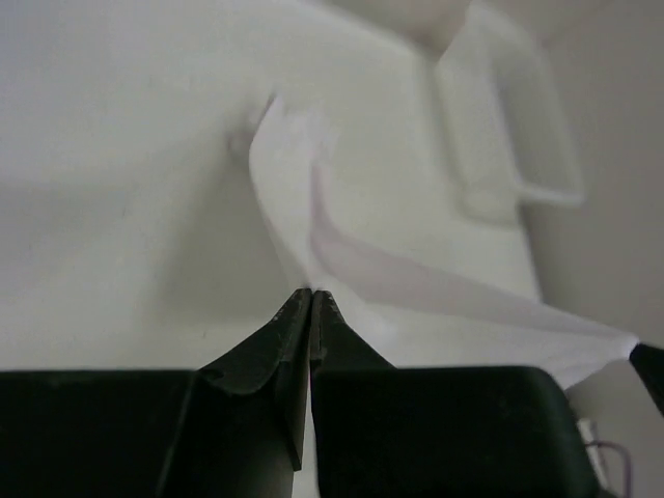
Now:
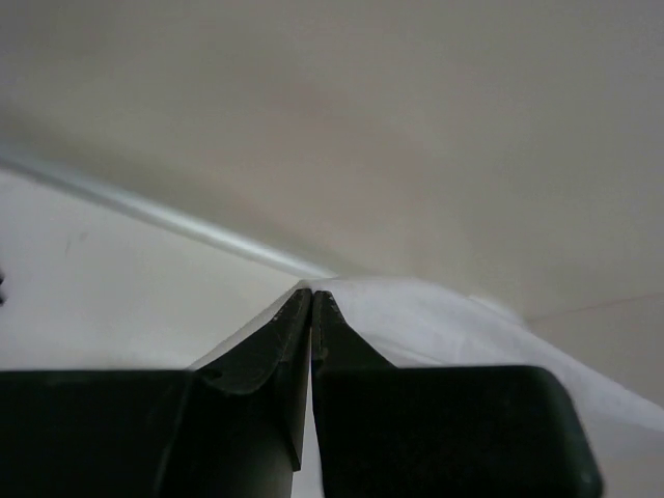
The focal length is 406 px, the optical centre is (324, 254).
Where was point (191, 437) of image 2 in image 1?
on the gripper
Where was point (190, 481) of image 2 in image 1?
on the gripper
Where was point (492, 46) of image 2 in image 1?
out of view
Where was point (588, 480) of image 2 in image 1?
on the gripper
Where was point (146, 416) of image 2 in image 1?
on the gripper
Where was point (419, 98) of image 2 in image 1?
out of view
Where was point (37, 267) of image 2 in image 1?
out of view
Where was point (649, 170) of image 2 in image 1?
out of view
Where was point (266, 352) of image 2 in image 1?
on the gripper
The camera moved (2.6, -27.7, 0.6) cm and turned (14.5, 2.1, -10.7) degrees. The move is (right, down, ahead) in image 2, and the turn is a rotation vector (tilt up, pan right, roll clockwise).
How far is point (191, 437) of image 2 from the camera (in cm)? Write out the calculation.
Same point in image 1: it moves with the camera, so can't triangulate
Depth: about 3.5 cm
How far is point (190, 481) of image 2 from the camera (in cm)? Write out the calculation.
Same point in image 1: it moves with the camera, so can't triangulate
Depth: about 3.5 cm
